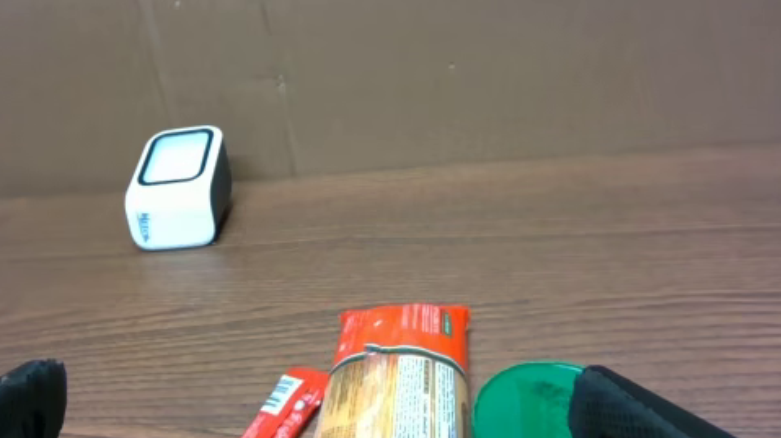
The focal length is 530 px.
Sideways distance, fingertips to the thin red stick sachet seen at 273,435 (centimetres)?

Left by 2.7cm

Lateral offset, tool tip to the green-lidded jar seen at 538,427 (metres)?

Right by 0.080m

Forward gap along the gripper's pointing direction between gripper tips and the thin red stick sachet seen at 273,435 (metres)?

0.142m

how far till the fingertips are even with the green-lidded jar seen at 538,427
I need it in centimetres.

6.8cm

